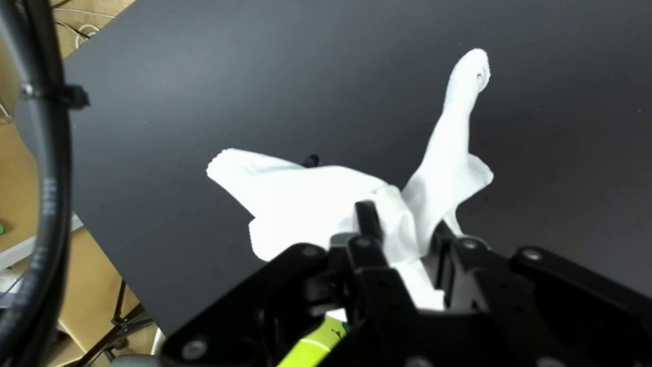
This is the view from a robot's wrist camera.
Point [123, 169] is 0.0 cm above the table.
